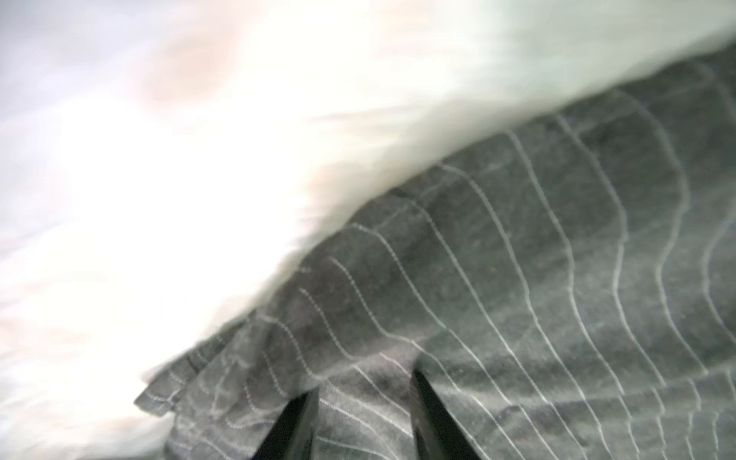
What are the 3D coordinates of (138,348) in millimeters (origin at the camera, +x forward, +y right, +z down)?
(82, -71, 33)

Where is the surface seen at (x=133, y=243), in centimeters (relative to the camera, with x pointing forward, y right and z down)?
(6.4, -5.7, 0.2)

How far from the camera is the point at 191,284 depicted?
7.1 centimetres

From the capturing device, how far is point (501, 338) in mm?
79

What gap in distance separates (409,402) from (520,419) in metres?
0.047

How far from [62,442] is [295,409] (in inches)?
4.56

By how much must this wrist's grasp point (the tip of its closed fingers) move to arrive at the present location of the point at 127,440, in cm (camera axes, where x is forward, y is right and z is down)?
(1.3, -9.8, 2.9)

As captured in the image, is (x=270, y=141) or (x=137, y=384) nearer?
(x=270, y=141)

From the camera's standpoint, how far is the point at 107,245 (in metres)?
0.064

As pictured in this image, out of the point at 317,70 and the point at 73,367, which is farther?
the point at 73,367

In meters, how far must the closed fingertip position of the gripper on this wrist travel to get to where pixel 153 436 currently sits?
0.091

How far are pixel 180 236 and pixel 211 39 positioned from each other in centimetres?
4.2

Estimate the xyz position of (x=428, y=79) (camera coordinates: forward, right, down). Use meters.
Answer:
(0.050, 0.013, -0.028)

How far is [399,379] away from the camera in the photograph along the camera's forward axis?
0.090 meters

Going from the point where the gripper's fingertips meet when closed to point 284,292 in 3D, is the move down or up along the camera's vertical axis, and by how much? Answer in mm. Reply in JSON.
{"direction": "up", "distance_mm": 36}

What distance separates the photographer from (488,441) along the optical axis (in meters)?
0.110

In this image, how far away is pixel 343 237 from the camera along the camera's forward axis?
0.065 m

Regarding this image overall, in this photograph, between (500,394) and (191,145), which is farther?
(500,394)

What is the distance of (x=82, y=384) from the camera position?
8.9 centimetres

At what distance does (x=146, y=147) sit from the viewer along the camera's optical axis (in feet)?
0.177

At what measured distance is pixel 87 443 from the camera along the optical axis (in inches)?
4.22

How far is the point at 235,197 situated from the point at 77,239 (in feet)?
0.137

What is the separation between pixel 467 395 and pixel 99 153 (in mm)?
124

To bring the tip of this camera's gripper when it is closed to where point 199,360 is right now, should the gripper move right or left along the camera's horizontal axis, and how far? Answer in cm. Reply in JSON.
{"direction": "left", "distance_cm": 5.3}
